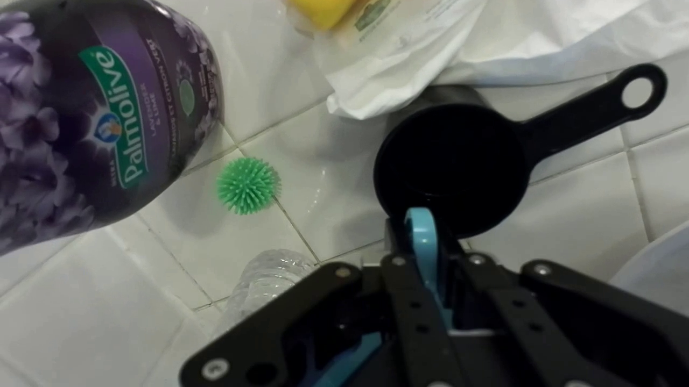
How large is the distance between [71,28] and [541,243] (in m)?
0.29

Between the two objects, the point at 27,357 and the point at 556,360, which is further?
the point at 27,357

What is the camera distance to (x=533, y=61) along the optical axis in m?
0.20

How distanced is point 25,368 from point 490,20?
0.34 metres

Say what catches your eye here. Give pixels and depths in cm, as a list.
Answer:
- black measuring cup (452, 161): 24.6 cm

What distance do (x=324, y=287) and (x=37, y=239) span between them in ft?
0.36

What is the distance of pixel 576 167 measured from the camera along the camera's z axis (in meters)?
0.25

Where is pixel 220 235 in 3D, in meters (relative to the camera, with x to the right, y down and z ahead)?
(-0.101, 0.030, 0.314)

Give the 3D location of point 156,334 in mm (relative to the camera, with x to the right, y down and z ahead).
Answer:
(-156, 113, 324)

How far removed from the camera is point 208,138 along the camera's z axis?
27.6 cm

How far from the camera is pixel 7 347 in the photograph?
0.24m

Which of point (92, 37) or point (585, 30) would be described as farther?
point (585, 30)

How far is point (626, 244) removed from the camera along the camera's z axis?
0.27 metres

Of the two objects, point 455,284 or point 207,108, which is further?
point 207,108

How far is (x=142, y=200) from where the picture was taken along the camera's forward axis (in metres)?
0.20

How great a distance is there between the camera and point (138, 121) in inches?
6.97

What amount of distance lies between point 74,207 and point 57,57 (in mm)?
54

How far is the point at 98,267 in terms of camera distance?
305 millimetres
